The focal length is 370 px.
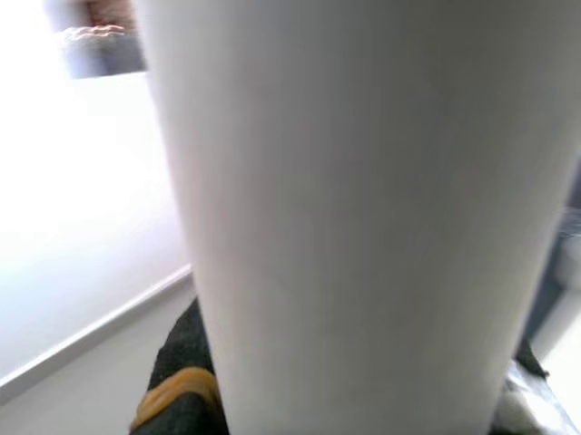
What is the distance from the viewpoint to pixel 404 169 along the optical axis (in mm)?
49

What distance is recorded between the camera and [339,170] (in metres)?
0.049

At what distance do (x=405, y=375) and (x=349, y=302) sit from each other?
1.7cm

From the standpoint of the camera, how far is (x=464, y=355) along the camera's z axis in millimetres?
60

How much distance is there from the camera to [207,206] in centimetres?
5.6

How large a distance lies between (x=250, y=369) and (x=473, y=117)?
53 millimetres

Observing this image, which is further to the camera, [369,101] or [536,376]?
[536,376]

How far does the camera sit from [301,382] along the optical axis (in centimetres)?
6.1

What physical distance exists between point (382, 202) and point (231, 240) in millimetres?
23

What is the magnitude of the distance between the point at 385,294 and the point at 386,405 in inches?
0.87

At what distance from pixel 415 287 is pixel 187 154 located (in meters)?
0.039

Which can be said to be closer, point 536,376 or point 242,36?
point 242,36

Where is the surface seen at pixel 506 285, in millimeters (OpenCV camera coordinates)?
(33, 12, 57)

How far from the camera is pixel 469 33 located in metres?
0.044

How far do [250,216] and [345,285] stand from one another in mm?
17

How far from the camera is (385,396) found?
61mm

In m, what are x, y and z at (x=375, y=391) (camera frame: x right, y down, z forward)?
(0.014, 0.030, 0.060)

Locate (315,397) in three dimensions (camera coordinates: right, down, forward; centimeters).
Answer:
(0.4, 3.1, 6.1)

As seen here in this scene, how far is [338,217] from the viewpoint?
2.01 inches

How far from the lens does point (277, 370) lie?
6.1 cm
